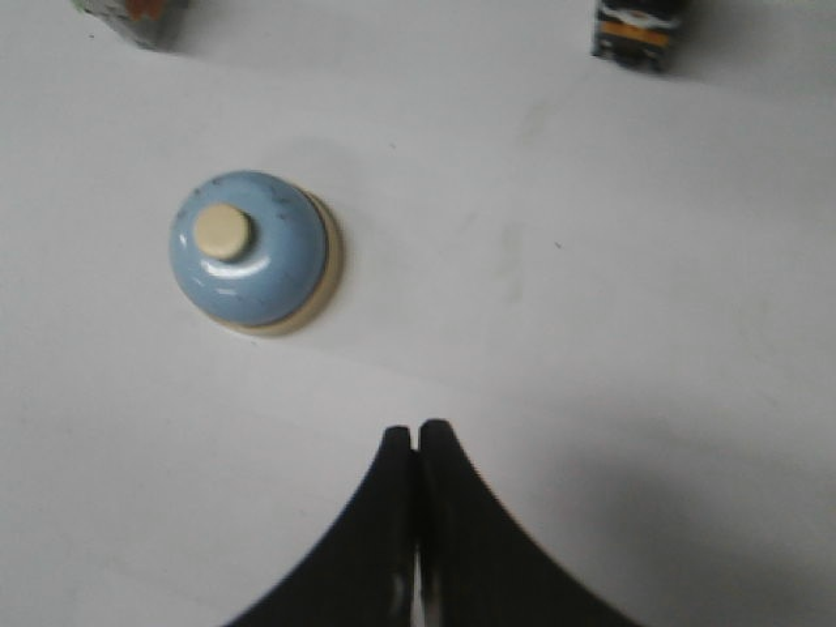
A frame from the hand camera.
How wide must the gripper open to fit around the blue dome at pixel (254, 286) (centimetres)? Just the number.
5.8
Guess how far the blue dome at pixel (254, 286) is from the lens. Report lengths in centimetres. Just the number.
24.0
